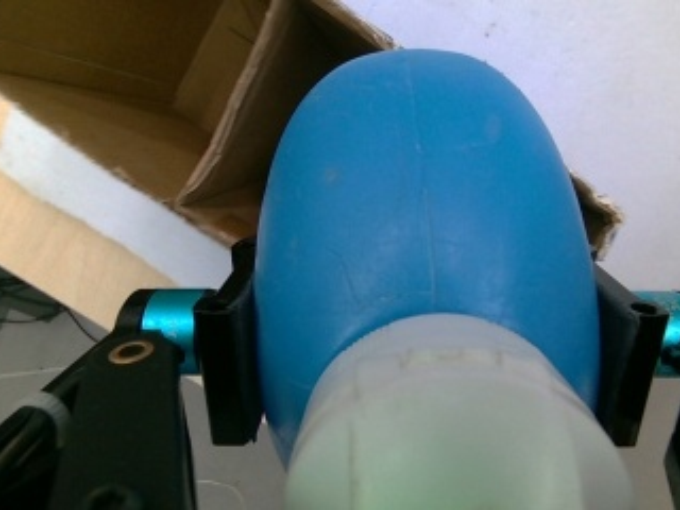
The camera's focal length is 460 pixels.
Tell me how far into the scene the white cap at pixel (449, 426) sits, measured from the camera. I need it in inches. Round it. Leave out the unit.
2
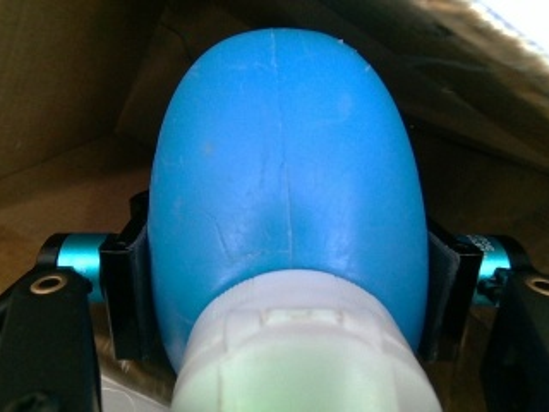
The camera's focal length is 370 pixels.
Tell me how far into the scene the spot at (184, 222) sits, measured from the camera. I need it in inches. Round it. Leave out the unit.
3
